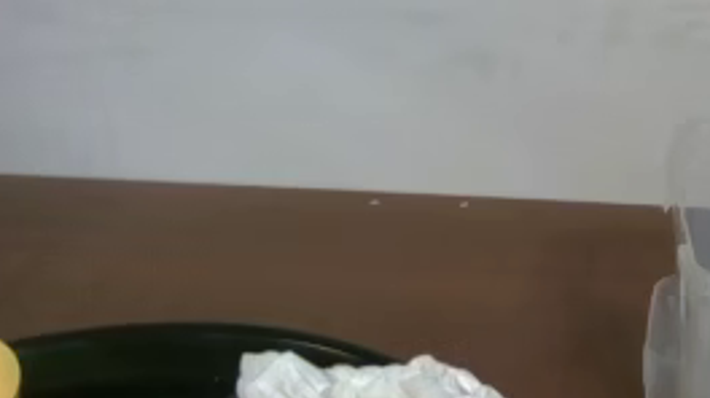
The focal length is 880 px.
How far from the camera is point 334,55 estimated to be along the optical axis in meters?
0.619

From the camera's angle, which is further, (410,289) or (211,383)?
(410,289)

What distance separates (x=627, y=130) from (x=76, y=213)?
0.377 metres

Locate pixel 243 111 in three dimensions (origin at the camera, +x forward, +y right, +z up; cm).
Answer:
(65.4, -7.3, 5.9)

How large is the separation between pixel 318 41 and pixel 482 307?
0.754 feet

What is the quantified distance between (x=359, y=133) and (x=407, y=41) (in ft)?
0.246

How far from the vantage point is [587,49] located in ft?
1.873

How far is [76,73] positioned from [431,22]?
25.4cm

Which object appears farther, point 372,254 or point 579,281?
point 372,254

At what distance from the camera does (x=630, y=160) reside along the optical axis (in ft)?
1.941

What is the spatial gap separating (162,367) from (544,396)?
183 millimetres

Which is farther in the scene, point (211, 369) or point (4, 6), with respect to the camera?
point (4, 6)

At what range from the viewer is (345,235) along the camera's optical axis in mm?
586

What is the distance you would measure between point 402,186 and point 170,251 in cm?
16.6

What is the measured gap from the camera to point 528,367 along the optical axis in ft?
1.401

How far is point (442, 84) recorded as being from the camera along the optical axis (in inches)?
23.89

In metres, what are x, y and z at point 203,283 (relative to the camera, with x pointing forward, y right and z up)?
(0.538, -0.085, -0.051)

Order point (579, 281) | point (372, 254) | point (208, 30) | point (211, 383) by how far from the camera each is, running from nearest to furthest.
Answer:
point (211, 383) < point (579, 281) < point (372, 254) < point (208, 30)

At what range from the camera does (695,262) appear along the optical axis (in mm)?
289

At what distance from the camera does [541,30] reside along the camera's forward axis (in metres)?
0.575

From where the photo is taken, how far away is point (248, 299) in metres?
0.517

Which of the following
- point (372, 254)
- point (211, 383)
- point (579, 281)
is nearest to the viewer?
point (211, 383)

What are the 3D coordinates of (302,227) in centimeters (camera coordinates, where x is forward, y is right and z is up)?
(60.3, -3.2, -2.0)
